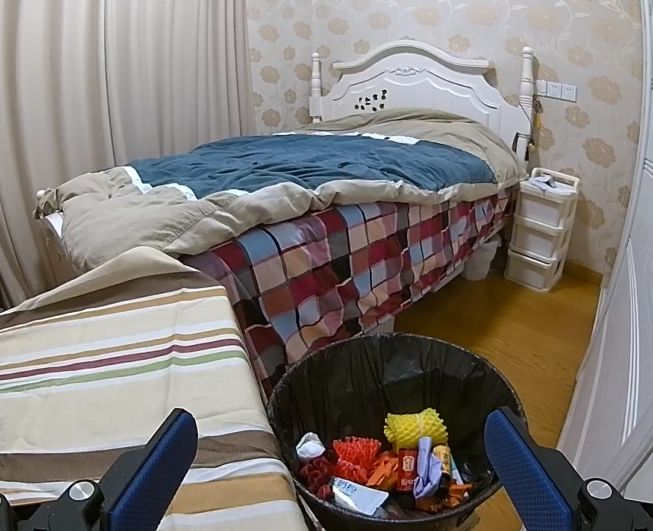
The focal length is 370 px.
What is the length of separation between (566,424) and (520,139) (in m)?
1.516

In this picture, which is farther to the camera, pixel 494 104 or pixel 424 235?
pixel 494 104

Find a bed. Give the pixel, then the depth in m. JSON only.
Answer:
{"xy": [317, 176], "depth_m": 0.822}

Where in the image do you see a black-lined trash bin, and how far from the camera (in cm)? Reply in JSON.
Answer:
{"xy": [394, 367], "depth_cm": 46.0}

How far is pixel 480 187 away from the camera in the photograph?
1.314m

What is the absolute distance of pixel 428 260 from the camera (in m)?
1.171

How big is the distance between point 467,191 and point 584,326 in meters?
0.882

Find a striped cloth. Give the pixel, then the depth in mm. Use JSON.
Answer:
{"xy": [100, 380], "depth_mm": 299}

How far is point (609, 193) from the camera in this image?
5.073 ft

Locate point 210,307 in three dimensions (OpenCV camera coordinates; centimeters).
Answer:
(-13.4, 4.6, 41.3)

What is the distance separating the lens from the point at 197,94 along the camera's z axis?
2.169 m

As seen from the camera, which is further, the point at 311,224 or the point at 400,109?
the point at 400,109

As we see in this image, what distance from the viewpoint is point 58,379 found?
11.69 inches

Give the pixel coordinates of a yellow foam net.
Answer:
(415,425)

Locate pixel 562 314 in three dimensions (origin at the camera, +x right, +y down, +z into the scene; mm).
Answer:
(1113, 204, 1489)

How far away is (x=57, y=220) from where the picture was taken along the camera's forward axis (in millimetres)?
901

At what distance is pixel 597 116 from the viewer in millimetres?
1464

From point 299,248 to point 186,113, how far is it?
1.916 metres

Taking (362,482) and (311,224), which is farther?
(311,224)

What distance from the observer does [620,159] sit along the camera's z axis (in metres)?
1.444

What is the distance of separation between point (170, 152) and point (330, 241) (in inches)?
71.72
